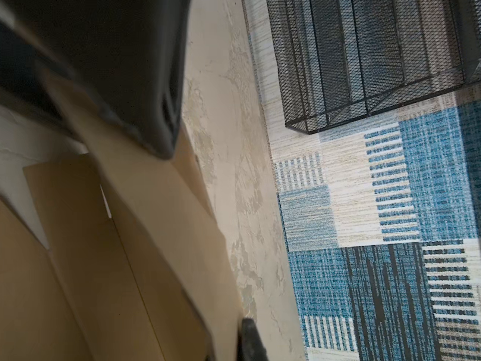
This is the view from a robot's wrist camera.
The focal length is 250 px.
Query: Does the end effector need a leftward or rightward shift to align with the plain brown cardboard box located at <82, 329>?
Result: Left
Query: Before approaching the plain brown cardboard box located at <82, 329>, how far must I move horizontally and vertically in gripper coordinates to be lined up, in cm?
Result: Left: 11.3 cm and down: 7.5 cm
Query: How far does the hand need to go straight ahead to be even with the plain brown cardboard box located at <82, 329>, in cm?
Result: 5.9 cm
